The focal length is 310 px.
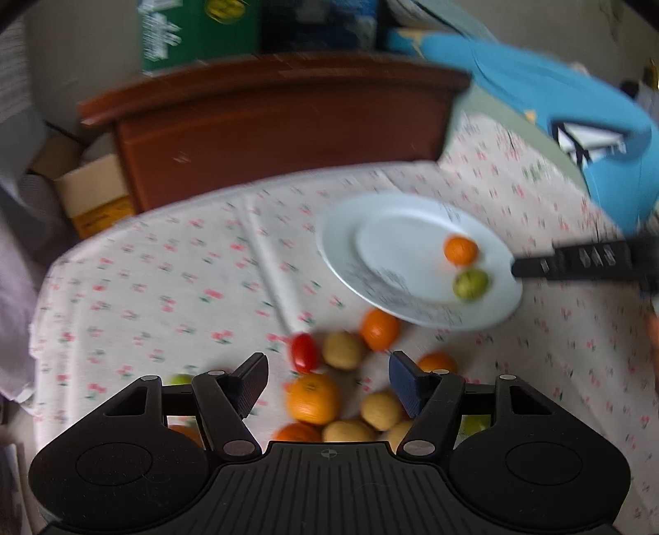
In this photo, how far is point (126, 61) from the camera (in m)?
0.416

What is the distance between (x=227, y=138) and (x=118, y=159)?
5.04 inches

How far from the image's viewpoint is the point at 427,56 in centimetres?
39.8

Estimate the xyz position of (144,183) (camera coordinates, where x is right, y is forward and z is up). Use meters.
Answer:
(-0.207, 0.284, 0.112)

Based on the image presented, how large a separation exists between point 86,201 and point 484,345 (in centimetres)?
54.7

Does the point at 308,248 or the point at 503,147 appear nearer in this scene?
the point at 308,248

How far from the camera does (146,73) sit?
0.203 meters

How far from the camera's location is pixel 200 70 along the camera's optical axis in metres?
0.218

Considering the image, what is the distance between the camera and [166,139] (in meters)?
0.263

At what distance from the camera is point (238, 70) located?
23.5 cm

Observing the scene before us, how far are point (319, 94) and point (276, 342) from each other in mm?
273

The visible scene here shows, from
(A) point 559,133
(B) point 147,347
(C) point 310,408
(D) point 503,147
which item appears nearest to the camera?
(C) point 310,408

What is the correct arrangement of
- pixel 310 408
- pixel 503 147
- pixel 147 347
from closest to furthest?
1. pixel 310 408
2. pixel 147 347
3. pixel 503 147

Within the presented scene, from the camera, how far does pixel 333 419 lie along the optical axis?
174mm

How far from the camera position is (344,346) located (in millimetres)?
204

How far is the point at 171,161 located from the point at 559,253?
0.359 metres

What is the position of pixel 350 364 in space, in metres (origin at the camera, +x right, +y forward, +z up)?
(0.014, 0.202, -0.054)

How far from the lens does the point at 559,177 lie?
279 mm

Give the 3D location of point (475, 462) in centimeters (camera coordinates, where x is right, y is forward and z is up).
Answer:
(3.1, 5.2, -3.8)

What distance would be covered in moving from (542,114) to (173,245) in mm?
461

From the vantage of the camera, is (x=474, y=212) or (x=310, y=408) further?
(x=474, y=212)

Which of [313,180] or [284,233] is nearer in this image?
[284,233]

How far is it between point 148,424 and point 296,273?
0.217 meters
